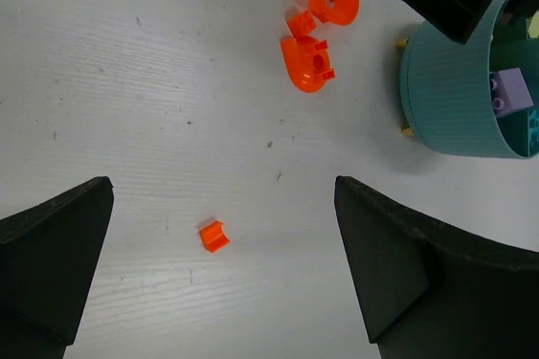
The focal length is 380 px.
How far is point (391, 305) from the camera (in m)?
0.098
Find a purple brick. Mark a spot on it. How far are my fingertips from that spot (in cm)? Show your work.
Where the fingertips would meet: pixel (220, 185), depth ≈ 14.9 cm
Purple brick: pixel (512, 98), depth ≈ 28.3 cm
Ahead = object depth - fingertip depth = 28.3 - 14.9 = 13.4 cm
Right of the fingertips ≈ 21.8 cm
Down from the fingertips ≈ -5.1 cm
Straight-line distance = √(ahead² + right² + down²) = √(13.4² + 21.8² + (-5.1)²) = 26.1 cm
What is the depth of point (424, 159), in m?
0.406
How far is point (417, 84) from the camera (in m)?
0.340
